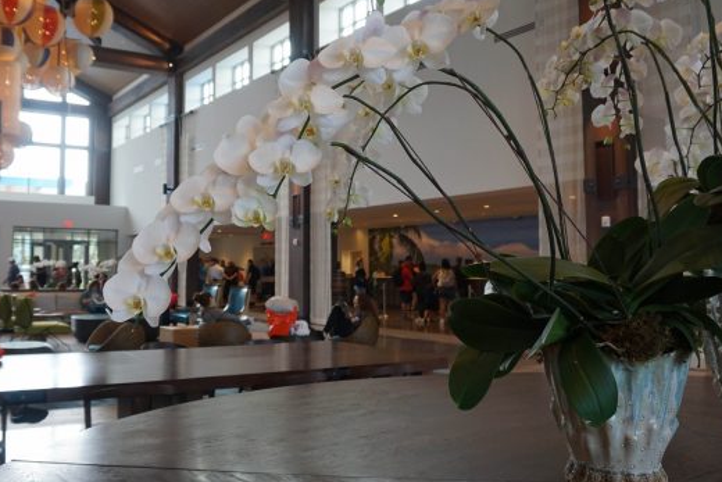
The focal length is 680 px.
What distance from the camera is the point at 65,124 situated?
1992cm

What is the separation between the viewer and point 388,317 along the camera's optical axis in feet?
46.7

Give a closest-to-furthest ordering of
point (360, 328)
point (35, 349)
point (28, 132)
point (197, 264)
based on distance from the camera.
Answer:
1. point (360, 328)
2. point (35, 349)
3. point (28, 132)
4. point (197, 264)

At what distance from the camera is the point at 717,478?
3.08 ft

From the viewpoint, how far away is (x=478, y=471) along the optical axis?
3.19 feet

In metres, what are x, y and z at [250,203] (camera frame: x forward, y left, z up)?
(0.69, 0.11, 0.04)

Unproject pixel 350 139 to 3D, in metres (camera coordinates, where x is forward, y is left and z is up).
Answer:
(0.80, 0.01, 0.12)

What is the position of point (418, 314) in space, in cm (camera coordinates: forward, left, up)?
(1381, -112, -146)

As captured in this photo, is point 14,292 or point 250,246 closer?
point 14,292

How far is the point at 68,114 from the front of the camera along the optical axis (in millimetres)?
19920

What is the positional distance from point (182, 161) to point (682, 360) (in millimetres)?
15662

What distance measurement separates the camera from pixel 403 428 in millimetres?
1258

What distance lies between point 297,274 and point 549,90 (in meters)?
10.4

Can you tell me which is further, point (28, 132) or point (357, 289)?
point (357, 289)

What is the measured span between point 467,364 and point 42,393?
223cm

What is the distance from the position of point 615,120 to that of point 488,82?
7.52 metres

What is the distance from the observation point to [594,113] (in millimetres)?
1259

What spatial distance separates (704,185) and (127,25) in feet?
53.0

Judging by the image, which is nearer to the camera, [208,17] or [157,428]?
[157,428]

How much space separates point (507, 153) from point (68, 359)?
6.18 metres

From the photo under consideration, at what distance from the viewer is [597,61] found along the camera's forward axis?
1.08 metres

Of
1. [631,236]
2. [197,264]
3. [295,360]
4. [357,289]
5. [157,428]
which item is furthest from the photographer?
[197,264]

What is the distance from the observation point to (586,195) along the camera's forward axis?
732 centimetres
